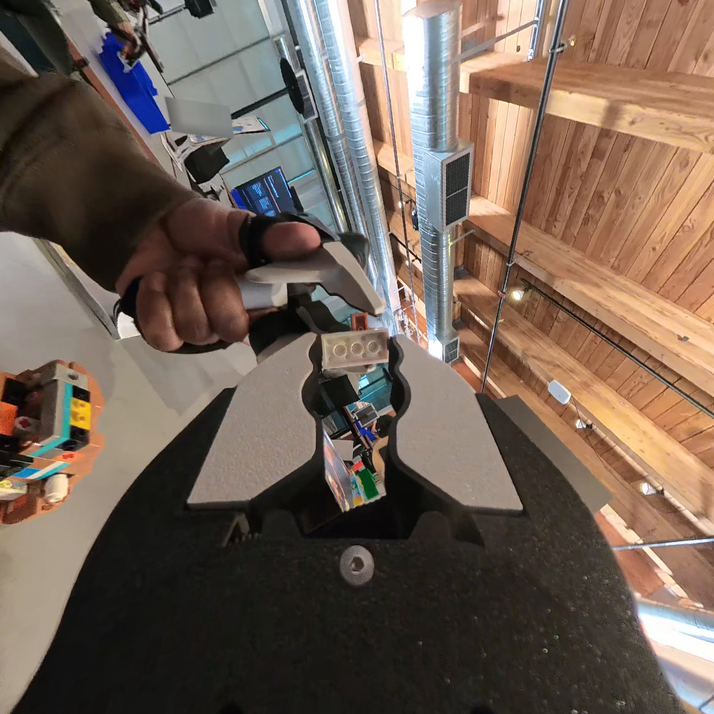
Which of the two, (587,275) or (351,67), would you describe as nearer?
(587,275)

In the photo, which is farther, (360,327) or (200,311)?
(200,311)

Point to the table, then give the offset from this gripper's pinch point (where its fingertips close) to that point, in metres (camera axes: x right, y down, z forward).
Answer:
[46,309], offset (-0.242, -0.029, 0.090)

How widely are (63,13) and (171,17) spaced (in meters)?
4.78

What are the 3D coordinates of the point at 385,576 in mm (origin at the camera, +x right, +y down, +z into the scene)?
(5, 36, 49)

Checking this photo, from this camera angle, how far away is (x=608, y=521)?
4236mm

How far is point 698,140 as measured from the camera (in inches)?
57.71

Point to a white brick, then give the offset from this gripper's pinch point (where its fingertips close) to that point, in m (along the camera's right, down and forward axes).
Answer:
(353,349), offset (-0.001, 0.005, -0.005)

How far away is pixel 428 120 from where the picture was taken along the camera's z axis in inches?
95.41

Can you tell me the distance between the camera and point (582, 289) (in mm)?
2517

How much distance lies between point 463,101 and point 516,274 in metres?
1.91

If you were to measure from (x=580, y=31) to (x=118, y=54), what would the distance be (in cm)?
271.5

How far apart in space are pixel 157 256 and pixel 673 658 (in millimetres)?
5940

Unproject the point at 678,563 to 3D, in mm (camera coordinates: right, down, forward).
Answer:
(3478, 2239, 3241)

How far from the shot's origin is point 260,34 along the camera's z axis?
15.322ft

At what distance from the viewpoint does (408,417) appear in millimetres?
84

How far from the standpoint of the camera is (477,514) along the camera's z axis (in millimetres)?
62

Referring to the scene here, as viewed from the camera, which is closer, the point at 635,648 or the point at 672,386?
the point at 635,648

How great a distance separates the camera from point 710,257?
194.9 cm
